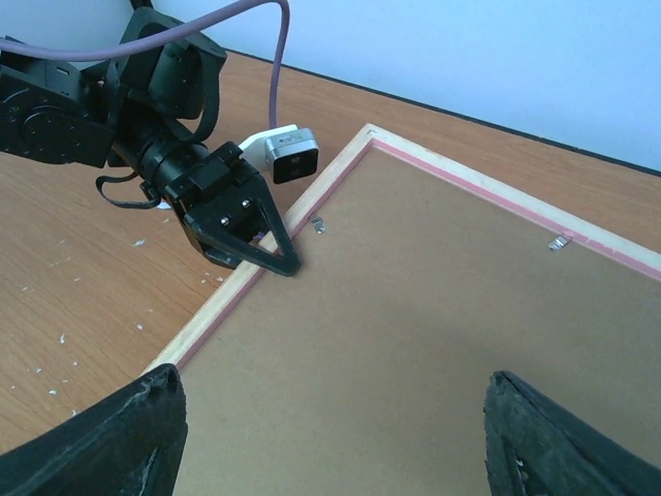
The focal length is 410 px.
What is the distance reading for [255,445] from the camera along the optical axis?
28.1 cm

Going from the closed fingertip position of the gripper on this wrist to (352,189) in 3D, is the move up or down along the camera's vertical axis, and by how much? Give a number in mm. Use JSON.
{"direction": "up", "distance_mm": 83}

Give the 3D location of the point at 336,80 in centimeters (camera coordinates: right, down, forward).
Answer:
(1.0, -27.2, 66.0)

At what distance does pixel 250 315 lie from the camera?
1.052 ft

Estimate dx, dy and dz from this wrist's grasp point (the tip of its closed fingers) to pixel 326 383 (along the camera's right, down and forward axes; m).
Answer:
(-0.004, 0.070, 0.206)

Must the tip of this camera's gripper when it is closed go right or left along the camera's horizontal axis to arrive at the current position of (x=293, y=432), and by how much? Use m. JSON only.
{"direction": "left", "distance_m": 0.027}

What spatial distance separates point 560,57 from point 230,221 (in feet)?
1.35

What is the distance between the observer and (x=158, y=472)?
0.270 feet

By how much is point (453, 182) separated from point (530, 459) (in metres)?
0.34

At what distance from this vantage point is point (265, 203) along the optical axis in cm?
30.7

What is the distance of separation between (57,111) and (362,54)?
1.477ft

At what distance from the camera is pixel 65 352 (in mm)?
364

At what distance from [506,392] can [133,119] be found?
0.34 metres

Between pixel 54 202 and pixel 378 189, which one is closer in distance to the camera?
pixel 378 189

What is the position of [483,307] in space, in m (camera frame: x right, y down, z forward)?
(0.129, 0.052, 0.339)

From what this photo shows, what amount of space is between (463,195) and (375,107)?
248 millimetres

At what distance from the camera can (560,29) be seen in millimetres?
430

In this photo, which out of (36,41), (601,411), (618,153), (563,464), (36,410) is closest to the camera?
(563,464)

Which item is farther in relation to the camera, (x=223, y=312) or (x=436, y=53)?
(x=436, y=53)

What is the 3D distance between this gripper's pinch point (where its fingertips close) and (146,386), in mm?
42

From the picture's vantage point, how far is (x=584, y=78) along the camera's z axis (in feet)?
1.47

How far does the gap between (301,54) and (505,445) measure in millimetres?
695

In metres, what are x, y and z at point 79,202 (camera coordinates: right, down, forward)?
(-0.311, -0.055, 0.496)

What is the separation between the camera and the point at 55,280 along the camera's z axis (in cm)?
41.8

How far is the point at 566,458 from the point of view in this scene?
62 mm

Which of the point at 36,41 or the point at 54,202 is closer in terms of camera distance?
the point at 54,202

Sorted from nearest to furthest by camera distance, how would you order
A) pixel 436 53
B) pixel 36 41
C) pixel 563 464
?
pixel 563 464 < pixel 436 53 < pixel 36 41
